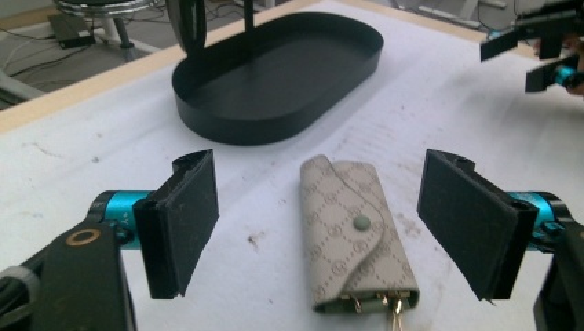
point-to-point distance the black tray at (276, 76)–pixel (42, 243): 27 cm
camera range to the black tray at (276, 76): 36 cm
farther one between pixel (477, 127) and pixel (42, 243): Pixel (477, 127)
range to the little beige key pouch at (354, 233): 18 cm
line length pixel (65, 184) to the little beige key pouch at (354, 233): 22 cm
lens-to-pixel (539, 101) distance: 36 cm
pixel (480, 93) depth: 37 cm
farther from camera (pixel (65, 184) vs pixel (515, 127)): Pixel (515, 127)
